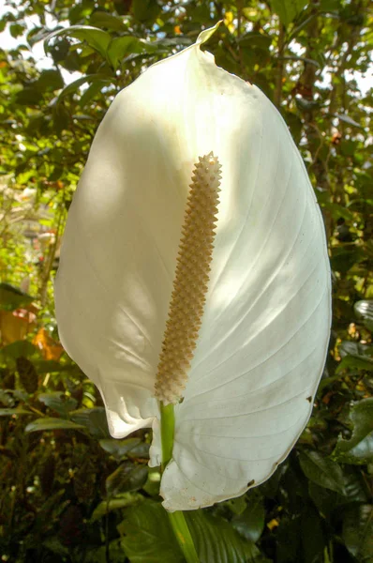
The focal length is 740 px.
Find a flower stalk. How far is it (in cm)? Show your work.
Position in the image: (178, 515)
Edge pixels: (161, 403), (187, 562)
Apparent span = sqrt((187 - 161)^2 + (562 - 403)^2) = 161 px
True span ≈ 6.2 cm
Depth = focal length * true span / apparent span = 740 * 6.2 / 161 = 28.5 cm
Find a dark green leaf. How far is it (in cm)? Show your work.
Position in the image: (149, 536)
Edge pixels: (130, 509), (168, 562)
Apparent span = sqrt((168 - 130)^2 + (562 - 509)^2) = 65 px
True span ≈ 3.1 cm
Depth = focal length * true span / apparent span = 740 * 3.1 / 65 = 35.3 cm
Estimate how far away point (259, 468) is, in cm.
27.3
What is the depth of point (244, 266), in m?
0.289
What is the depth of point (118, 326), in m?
0.284
